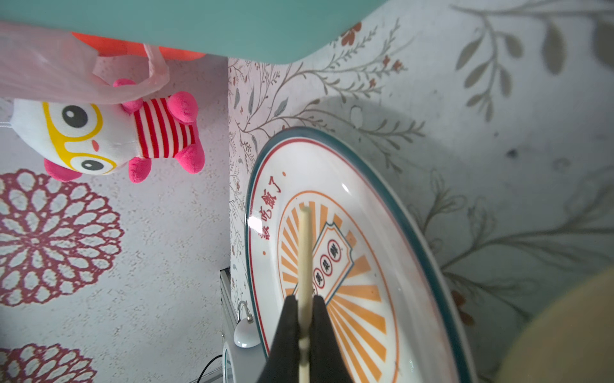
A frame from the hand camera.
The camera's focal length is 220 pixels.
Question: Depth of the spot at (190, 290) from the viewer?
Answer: 19.3 in

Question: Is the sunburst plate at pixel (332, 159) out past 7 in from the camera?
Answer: Nope

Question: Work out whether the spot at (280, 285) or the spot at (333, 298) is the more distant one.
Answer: The spot at (280, 285)

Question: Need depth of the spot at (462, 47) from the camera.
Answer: 2.9 in

